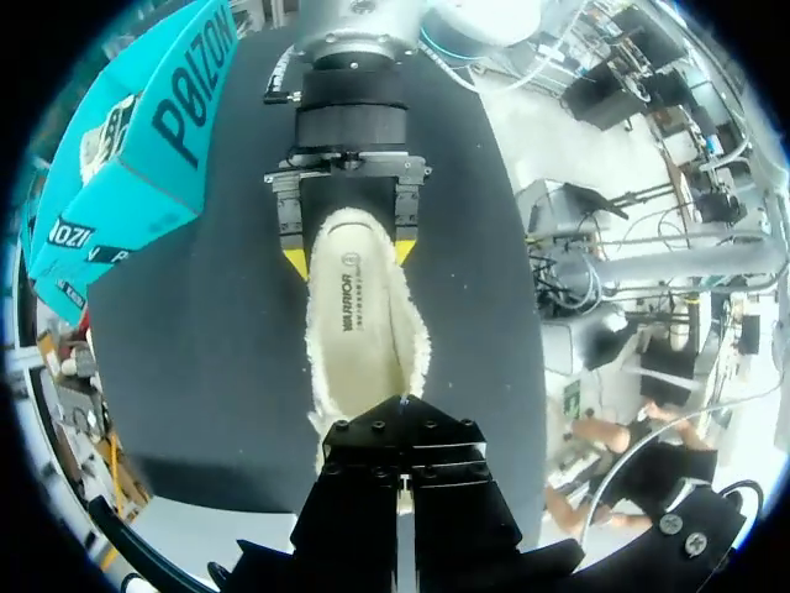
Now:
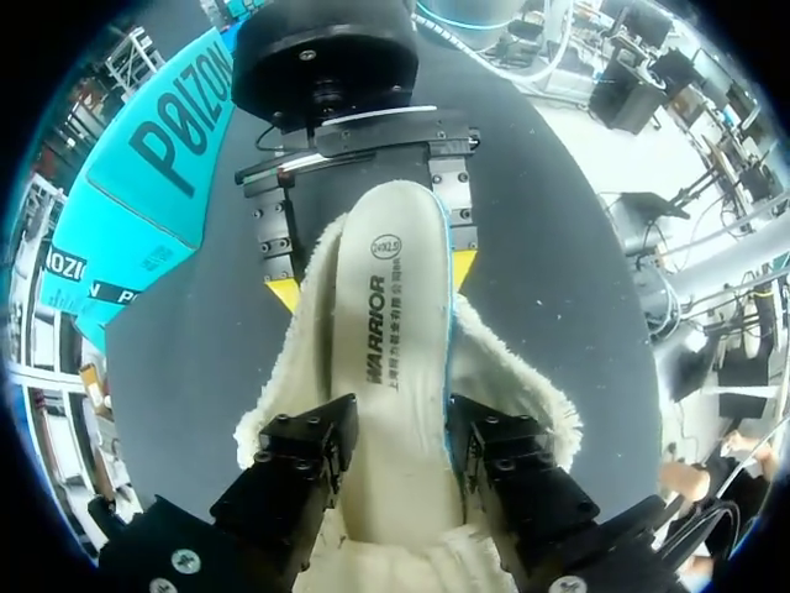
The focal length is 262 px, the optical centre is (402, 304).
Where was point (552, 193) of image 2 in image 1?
[481, 204]
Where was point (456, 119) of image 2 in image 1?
[418, 164]
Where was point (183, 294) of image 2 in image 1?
[185, 253]
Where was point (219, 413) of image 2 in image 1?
[222, 349]
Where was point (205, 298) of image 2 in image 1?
[209, 257]
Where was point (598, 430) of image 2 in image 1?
[490, 371]
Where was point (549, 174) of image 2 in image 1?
[483, 189]
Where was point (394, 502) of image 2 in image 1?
[360, 395]
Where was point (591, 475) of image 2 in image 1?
[486, 402]
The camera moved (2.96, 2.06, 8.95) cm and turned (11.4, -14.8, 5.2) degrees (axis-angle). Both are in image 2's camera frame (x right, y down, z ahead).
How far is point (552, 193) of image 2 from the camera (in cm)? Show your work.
Same point in image 1: (481, 204)
Lens distortion: too large to triangulate
Estimated depth ≈ 18.2 cm
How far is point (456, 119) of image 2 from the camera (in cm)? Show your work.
Same point in image 1: (418, 164)
Lens distortion: too large to triangulate
Estimated depth ≈ 10.6 cm
